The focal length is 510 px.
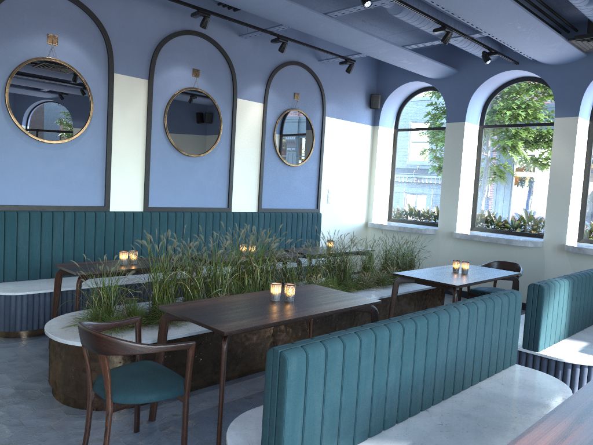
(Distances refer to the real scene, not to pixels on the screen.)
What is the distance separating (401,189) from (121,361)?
22.3ft

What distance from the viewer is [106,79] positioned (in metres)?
5.62

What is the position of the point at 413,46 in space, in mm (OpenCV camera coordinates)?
(1548, -2327, 6778)

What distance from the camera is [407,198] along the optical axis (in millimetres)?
9177

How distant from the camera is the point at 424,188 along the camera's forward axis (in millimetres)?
8936

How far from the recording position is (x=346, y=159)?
8.63 meters

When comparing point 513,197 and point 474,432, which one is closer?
point 474,432

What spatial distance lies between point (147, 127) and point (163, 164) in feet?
1.56

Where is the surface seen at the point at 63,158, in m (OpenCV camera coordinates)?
(-2.44, -0.67, 5.38)

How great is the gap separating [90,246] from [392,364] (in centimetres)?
420

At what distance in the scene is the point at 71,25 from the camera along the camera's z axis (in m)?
5.31

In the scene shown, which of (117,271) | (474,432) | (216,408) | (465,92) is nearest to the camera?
(474,432)

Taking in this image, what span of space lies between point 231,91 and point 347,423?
5.43 meters

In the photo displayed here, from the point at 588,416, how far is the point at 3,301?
465 centimetres

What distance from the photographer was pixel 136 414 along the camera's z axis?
3129 mm

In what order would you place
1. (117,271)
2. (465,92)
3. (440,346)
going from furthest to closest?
(465,92) → (117,271) → (440,346)

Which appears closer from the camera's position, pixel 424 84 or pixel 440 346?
pixel 440 346

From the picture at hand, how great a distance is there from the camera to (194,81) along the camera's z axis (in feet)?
21.0

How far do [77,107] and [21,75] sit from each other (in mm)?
598

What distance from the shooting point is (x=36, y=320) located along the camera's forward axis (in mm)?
4791

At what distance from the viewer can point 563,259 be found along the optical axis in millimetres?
6888

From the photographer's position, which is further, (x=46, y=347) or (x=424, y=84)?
(x=424, y=84)

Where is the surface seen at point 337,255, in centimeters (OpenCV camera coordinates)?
(45, 36, 553)
